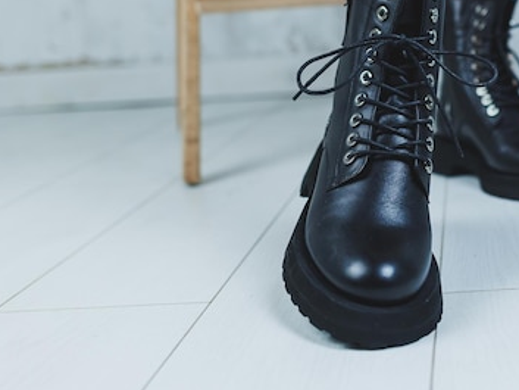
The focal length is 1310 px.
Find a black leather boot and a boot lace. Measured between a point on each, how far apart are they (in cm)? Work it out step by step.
Black leather boot: pixel (375, 162), depth ≈ 98.0 cm
Boot lace: pixel (394, 93), depth ≈ 99.4 cm
Gap in the image plane ≈ 5.4 cm
Depth gap = 99.4 - 98.0 = 1.4 cm
Straight-line distance = sqrt(gap in the image plane^2 + depth gap^2) = sqrt(5.4^2 + 1.4^2) = 5.6 cm
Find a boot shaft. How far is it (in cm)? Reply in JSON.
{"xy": [387, 71], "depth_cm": 99.5}
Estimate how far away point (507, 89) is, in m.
1.309
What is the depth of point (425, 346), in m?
0.905
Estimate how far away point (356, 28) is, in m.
0.998
